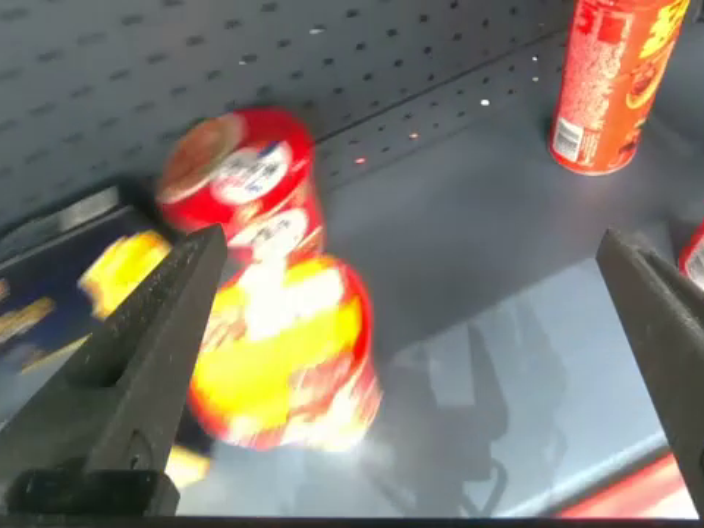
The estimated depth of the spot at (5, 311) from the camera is 0.333 m.
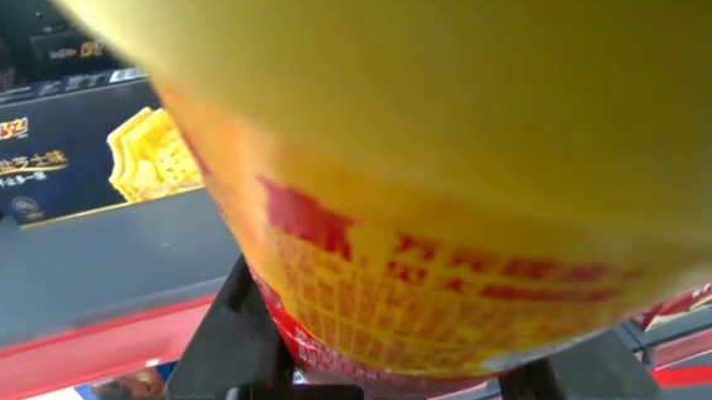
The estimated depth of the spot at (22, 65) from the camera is 0.389 m.
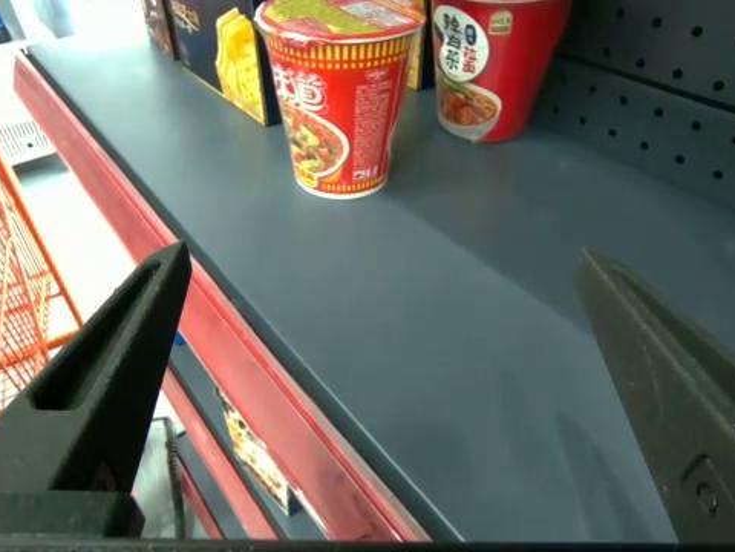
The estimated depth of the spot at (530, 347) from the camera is 0.257 m.
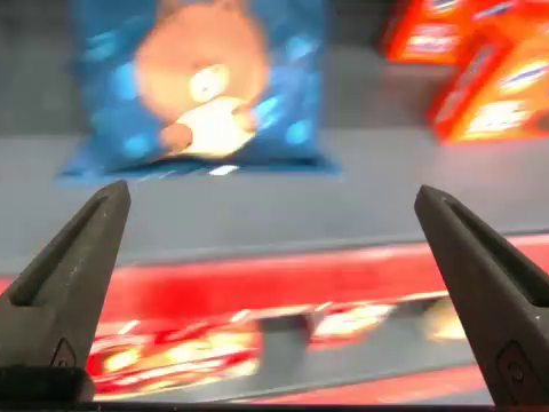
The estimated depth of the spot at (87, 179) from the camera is 0.262 m.
